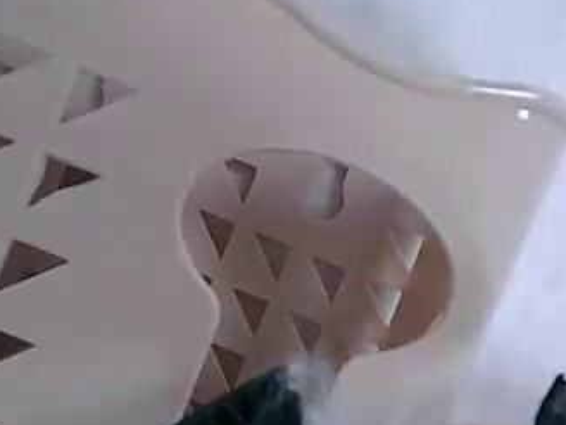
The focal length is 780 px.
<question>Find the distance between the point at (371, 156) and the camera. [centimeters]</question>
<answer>About 15.2 cm</answer>
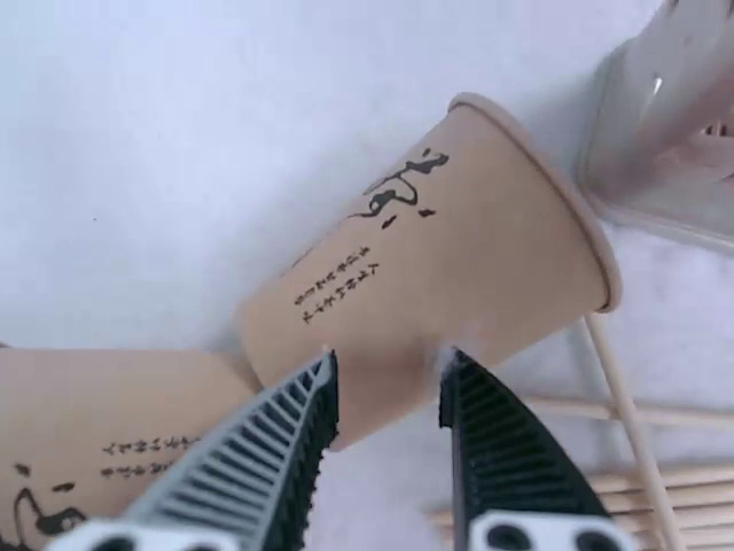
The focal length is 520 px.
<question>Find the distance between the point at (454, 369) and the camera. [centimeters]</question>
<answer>About 11.9 cm</answer>
